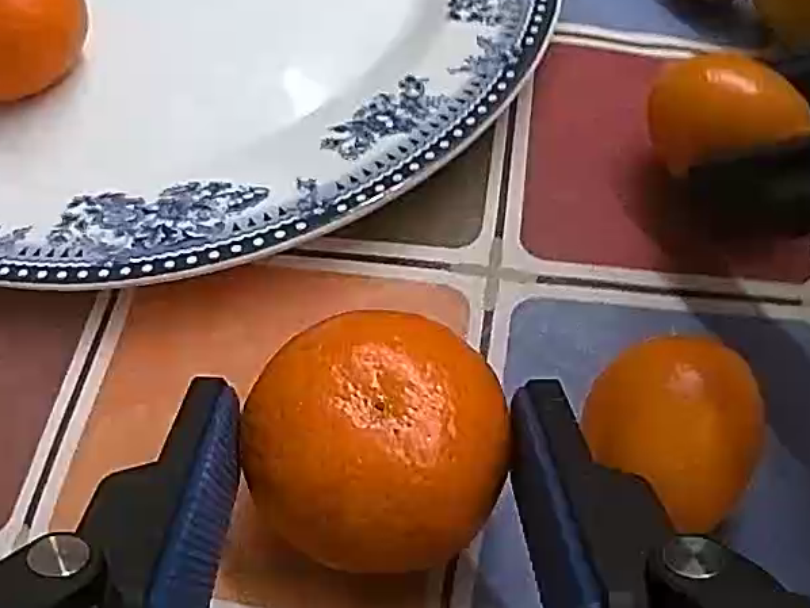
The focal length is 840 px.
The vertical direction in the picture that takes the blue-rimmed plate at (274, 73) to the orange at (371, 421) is down.
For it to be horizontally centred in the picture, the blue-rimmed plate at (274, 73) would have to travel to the right.
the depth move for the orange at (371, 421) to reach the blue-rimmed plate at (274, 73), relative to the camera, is farther
